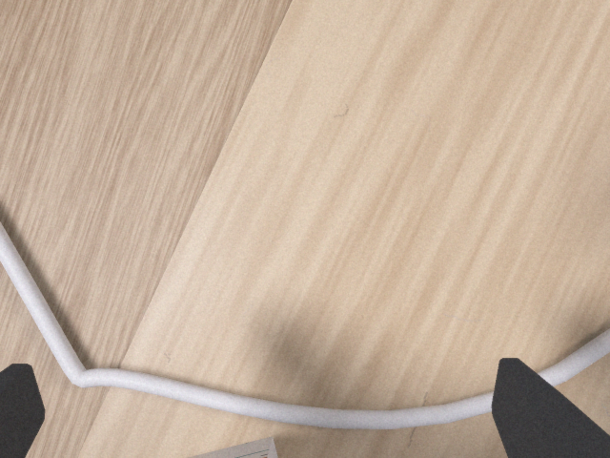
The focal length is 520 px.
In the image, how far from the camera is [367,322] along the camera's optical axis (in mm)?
191

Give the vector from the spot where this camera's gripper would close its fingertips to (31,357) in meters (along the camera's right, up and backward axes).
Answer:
(-0.094, -0.014, -0.082)

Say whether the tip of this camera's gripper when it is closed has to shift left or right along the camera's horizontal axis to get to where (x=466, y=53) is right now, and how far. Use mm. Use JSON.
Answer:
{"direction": "right", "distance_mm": 68}

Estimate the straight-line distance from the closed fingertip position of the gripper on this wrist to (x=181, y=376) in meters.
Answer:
0.089

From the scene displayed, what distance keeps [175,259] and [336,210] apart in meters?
0.062

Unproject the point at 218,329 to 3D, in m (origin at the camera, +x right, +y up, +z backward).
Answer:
(-0.032, -0.037, -0.193)

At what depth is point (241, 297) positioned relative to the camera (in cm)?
19.3

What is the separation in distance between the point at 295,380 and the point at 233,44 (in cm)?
12.7

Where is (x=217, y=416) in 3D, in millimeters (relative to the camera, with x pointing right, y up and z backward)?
(-32, -69, -192)

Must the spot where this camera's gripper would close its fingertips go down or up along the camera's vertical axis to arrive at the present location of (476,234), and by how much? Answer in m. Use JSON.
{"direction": "up", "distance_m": 0.032}

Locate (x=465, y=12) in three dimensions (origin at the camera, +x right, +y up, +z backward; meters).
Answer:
(0.060, 0.080, -0.194)

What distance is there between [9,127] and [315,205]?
0.121 metres

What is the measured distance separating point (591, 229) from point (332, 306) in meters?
0.098

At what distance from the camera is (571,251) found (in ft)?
0.624

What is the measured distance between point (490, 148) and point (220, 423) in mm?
141

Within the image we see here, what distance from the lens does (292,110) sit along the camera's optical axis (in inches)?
7.67

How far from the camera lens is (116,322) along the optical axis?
19.6 cm

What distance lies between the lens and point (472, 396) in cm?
18.9

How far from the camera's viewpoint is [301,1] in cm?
19.6

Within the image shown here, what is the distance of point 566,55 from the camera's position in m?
0.193

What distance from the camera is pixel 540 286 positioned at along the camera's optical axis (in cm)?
19.0

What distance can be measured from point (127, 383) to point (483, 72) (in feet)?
0.563
